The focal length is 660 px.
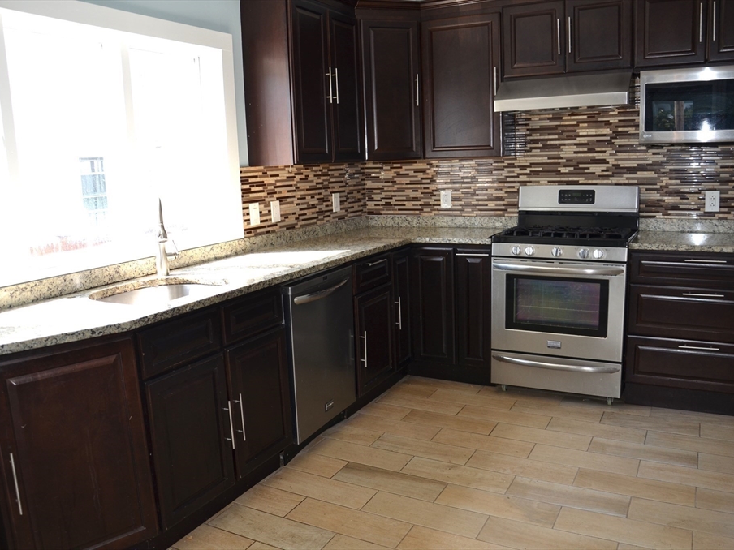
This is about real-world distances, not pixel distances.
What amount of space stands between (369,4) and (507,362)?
2.32 m

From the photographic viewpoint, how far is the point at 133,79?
3.05 meters

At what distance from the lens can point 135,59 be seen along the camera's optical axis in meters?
3.08

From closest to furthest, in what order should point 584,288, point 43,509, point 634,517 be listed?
point 43,509 → point 634,517 → point 584,288

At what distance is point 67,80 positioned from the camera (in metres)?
2.81

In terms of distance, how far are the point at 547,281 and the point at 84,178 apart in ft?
8.07

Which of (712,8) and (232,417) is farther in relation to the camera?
(712,8)

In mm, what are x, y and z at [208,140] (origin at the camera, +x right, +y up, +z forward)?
(-835, 707, 3500)

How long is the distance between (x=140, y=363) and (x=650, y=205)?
10.2ft

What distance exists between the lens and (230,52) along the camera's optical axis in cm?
348

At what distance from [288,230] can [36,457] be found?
2.18m

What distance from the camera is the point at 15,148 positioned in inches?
101

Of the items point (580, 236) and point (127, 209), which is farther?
point (580, 236)

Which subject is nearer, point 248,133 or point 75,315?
point 75,315

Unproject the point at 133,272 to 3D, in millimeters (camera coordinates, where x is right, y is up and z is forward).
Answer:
(-1055, 13, 3009)

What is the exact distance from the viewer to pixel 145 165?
3.15 m

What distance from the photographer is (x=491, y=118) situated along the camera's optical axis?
409cm

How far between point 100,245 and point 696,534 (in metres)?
2.72

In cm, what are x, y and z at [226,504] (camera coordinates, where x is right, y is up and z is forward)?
(-59, -97, 281)

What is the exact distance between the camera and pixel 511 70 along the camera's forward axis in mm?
3983

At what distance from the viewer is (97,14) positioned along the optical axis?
9.02ft

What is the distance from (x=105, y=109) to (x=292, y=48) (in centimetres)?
103

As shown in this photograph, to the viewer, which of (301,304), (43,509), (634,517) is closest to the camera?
(43,509)
